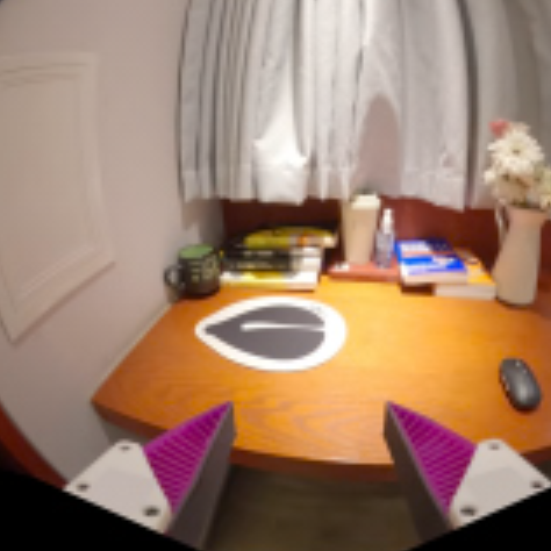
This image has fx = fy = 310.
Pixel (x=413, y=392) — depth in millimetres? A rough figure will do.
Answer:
I'd say 363 mm.
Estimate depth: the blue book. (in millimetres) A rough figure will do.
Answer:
Somewhere near 620 mm.
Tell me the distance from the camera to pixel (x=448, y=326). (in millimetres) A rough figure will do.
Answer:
Depth: 487 mm.
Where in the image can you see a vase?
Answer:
(x=521, y=256)
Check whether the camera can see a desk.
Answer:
Yes
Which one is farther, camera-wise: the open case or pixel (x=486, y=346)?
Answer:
I don't see any open case in this image.
